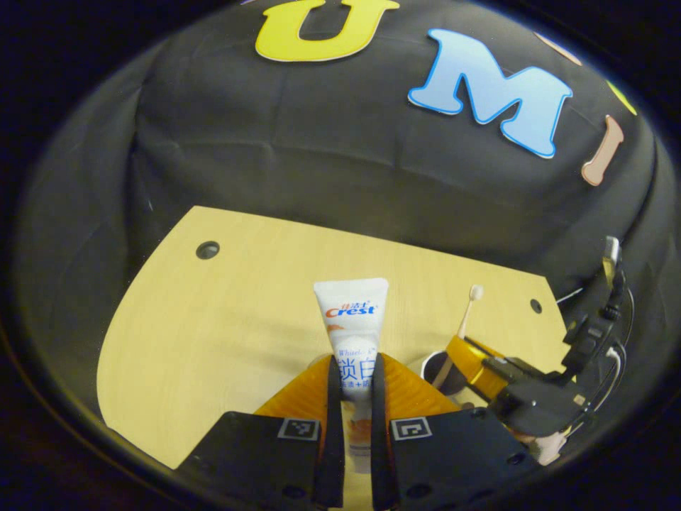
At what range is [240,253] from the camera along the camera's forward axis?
0.516 metres

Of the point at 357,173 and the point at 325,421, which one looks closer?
the point at 325,421

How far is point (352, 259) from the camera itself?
55.2cm

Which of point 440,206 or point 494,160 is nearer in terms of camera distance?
point 494,160

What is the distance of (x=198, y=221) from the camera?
55.5cm

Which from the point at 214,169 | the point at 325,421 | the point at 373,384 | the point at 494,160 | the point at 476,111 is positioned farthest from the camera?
the point at 214,169

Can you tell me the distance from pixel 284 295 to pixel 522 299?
70.3cm

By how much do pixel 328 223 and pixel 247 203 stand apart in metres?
0.263

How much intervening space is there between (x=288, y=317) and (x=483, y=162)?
612 mm

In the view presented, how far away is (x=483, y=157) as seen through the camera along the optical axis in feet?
1.412

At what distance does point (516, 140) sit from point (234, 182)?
78.3 cm

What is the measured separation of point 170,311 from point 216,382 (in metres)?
0.193

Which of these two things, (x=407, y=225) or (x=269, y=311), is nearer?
(x=269, y=311)

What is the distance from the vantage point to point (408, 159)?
1.570ft

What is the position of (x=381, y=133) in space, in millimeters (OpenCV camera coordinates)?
(89, -316, 441)

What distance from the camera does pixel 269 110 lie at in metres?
0.420

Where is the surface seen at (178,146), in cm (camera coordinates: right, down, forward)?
(-51.1, -38.6, 49.3)

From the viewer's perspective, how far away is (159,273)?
0.415 meters

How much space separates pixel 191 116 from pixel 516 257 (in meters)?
1.154

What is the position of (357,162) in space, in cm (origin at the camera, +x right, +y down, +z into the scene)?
(4.0, -25.7, 50.7)

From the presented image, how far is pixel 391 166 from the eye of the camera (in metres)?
0.502

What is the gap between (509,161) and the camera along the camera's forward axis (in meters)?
0.416

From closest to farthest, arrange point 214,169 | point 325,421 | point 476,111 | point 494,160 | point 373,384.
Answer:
point 325,421, point 373,384, point 476,111, point 494,160, point 214,169
